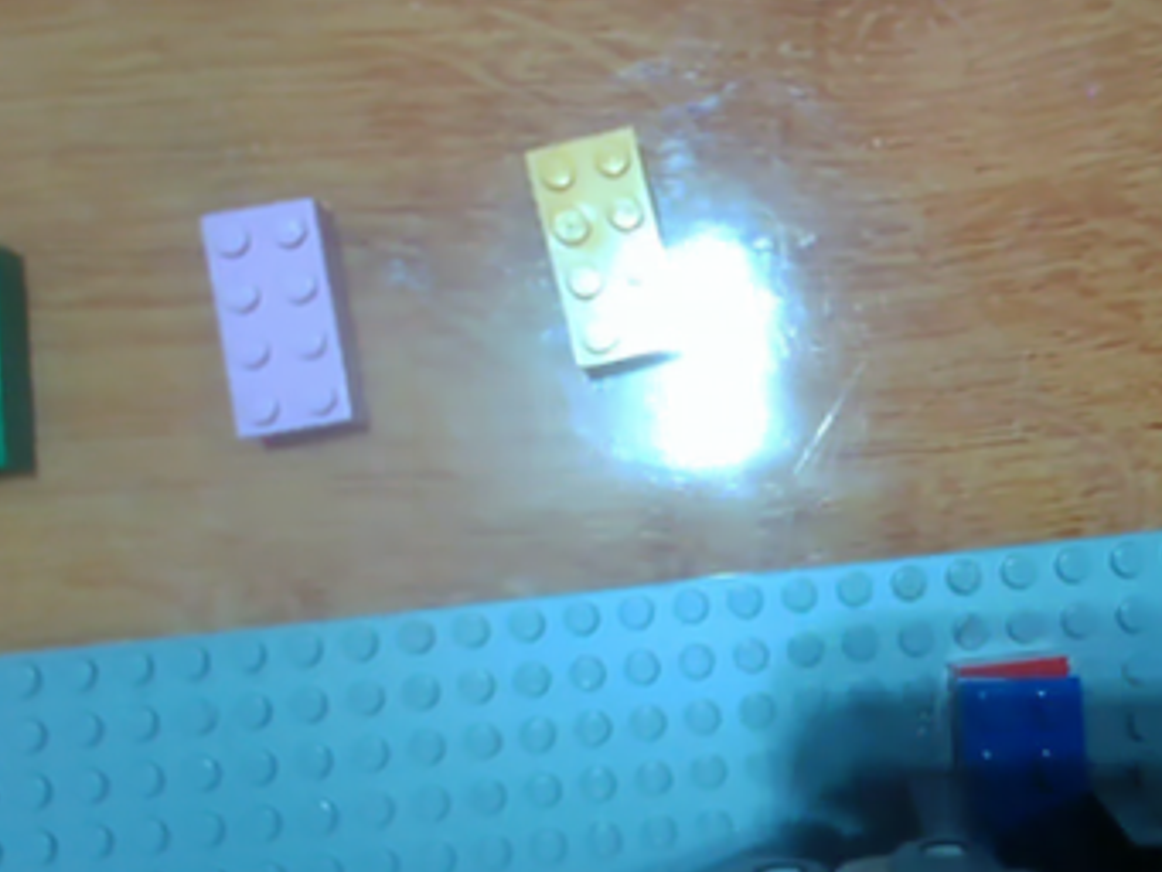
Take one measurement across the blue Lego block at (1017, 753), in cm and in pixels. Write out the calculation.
Actual size: about 1.8 cm
Endpoints: (960, 757), (1086, 750)
Size in pixels = sqrt((1086 - 960)^2 + (757 - 750)^2) = 126 px
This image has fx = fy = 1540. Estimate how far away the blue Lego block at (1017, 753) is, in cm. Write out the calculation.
Depth = focal length * actual size / size in pixels = 1540 * 1.8 / 126 = 22.0 cm
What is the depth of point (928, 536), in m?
0.227
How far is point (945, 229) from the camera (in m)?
0.229
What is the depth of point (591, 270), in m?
0.219
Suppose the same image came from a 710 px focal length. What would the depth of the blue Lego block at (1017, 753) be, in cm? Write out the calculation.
Depth = focal length * actual size / size in pixels = 710 * 1.8 / 126 = 10.1 cm
